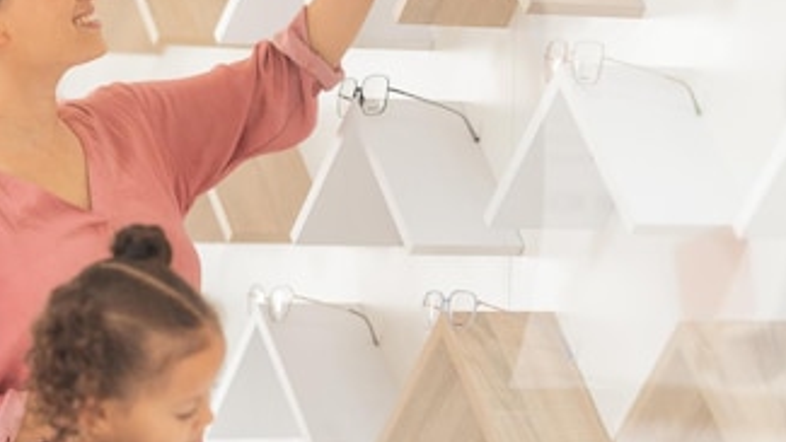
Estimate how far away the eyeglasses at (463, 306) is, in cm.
545.2
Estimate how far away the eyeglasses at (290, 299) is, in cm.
561.1
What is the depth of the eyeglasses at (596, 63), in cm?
515.7
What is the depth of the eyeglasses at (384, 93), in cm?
551.1
